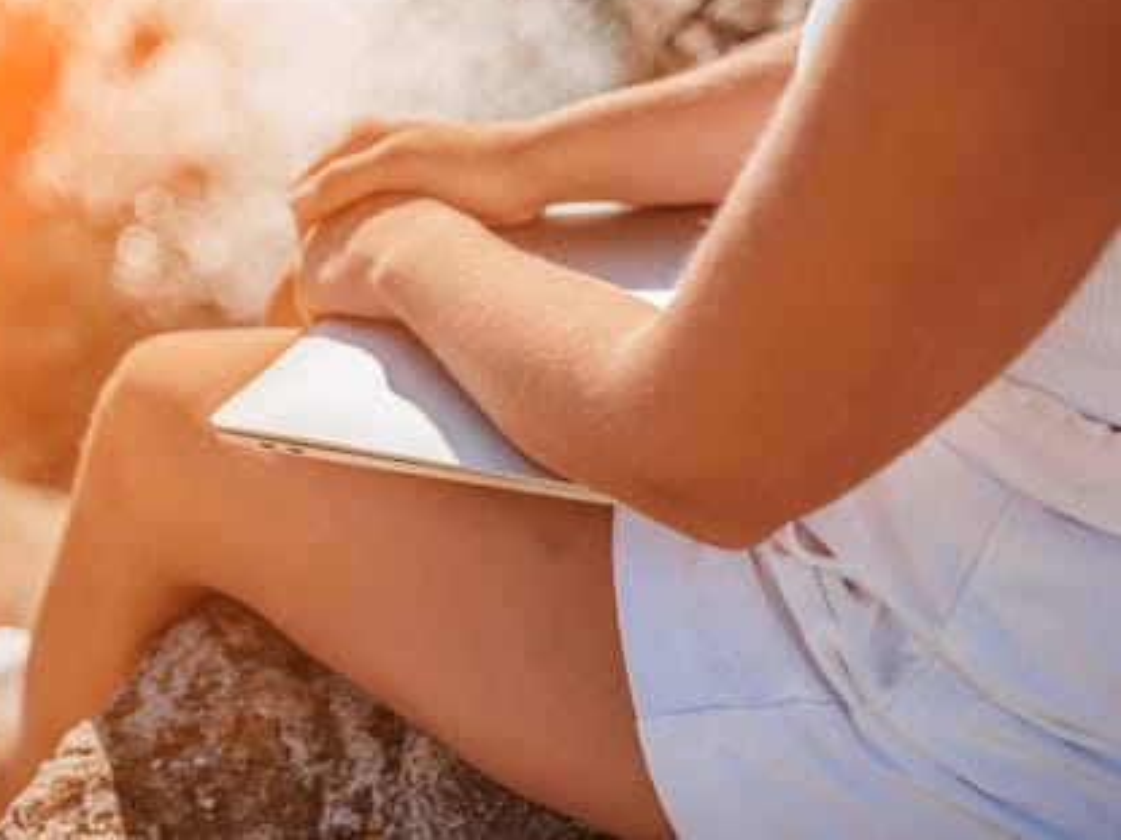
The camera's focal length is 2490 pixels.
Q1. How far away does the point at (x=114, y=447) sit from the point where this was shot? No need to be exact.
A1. about 143 cm

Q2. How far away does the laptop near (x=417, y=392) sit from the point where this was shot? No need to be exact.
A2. about 128 cm

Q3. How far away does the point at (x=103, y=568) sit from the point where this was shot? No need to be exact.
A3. about 148 cm

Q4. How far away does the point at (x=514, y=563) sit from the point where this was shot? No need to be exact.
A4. about 125 cm

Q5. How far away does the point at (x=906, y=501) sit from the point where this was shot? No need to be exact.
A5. about 116 cm

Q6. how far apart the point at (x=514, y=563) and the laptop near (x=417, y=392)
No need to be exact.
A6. about 10 cm

